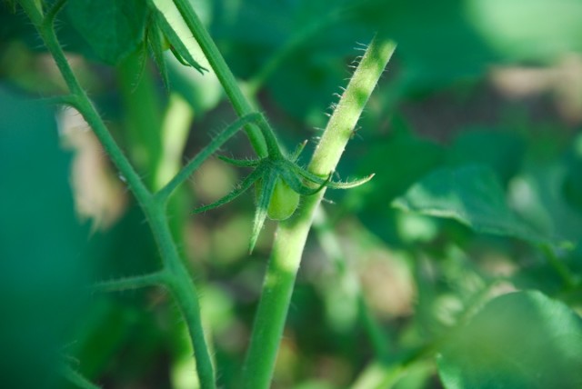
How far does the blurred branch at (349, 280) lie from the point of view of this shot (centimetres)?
Approximately 32 centimetres

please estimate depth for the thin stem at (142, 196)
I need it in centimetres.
Approximately 21 centimetres

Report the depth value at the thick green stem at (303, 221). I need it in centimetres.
Approximately 23 centimetres

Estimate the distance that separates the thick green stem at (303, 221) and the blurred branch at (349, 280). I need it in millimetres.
Approximately 92 millimetres

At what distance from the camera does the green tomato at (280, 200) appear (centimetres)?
Approximately 21 centimetres

